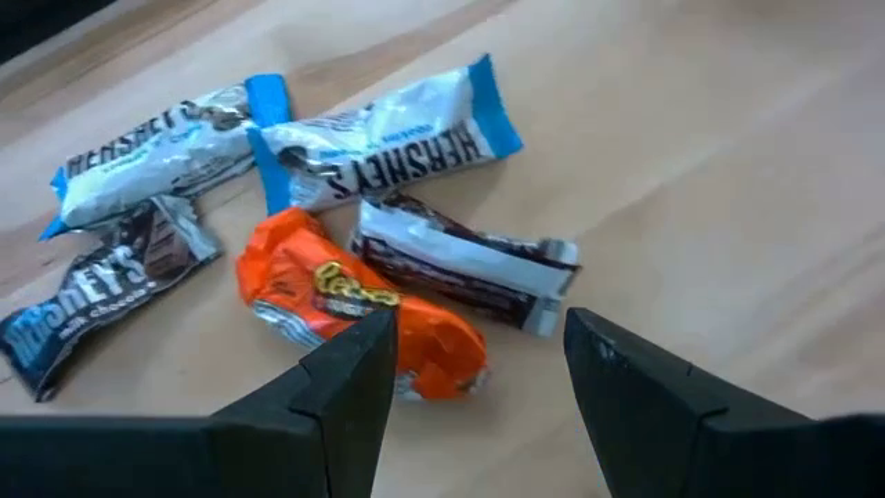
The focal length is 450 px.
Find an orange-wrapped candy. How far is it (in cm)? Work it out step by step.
Pixel: (311, 289)
Edge pixels: (249, 242), (468, 392)
Size in the image = √((468 − 249)² + (392 − 242)²) = 265 px
Actual size ≈ 8.4 cm
Distance from the camera = focal length × actual size ÷ size in the image = 450 × 8.4 ÷ 265 = 14.3 cm
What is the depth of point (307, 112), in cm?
16.7
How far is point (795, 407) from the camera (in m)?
0.133
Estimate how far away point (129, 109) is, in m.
0.174
